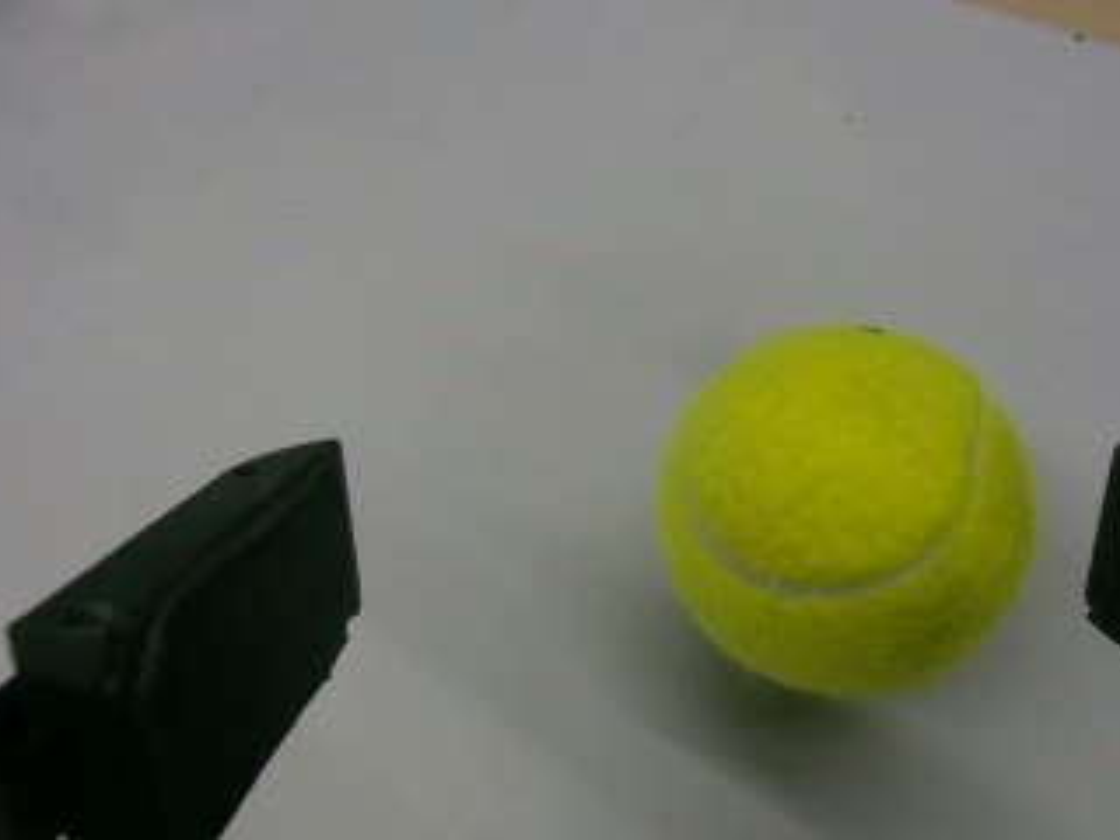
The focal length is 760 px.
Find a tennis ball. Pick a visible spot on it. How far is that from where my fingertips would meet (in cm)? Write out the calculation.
Where the fingertips would meet: at (716, 463), depth: about 11.2 cm
Tennis ball: at (845, 498), depth: about 11.0 cm
Ahead = object depth - fingertip depth = 11.0 - 11.2 = -0.2 cm
Right of the fingertips: about 1.8 cm
Down from the fingertips: about 0.5 cm
Total distance = sqrt(ahead^2 + right^2 + down^2) = sqrt((-0.2)^2 + 1.8^2 + 0.5^2) = 1.9 cm
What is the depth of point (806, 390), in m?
0.117
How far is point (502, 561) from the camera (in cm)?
17.3
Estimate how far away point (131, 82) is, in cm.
26.0
